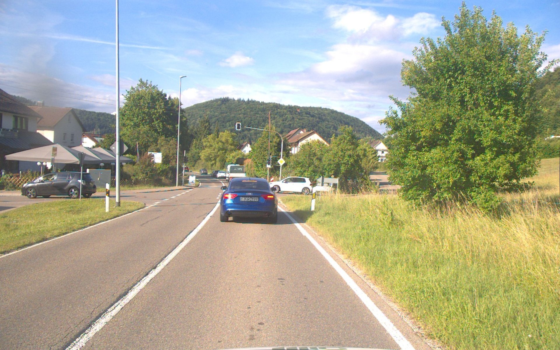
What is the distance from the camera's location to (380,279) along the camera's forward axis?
6.92 m

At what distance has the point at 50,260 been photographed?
8194mm

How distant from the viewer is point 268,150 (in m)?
71.7

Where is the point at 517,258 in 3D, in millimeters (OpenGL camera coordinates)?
(3467, -1224, -7005)

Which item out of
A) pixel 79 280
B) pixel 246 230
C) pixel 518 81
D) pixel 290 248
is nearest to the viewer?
pixel 79 280

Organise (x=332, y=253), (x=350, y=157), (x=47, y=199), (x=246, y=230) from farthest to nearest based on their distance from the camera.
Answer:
(x=350, y=157) → (x=47, y=199) → (x=246, y=230) → (x=332, y=253)

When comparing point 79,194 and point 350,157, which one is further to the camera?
point 350,157

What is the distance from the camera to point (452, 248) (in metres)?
8.87

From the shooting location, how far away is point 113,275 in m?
7.00

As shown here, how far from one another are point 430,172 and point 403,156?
6.56 feet

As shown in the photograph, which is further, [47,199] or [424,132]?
[47,199]

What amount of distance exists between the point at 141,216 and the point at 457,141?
10662 mm

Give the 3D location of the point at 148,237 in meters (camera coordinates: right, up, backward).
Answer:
(-3.21, -1.47, -11.07)

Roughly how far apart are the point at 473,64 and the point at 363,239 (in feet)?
24.0

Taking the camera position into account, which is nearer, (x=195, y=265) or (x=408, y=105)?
(x=195, y=265)

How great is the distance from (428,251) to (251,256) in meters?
3.14

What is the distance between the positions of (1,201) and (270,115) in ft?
149

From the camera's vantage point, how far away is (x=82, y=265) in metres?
7.67

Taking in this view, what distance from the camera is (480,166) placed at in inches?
514

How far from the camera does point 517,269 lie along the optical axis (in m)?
6.65

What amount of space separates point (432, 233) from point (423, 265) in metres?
4.02

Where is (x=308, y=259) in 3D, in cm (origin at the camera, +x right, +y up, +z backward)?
(44, -152, -859)

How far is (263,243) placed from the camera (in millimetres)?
10410
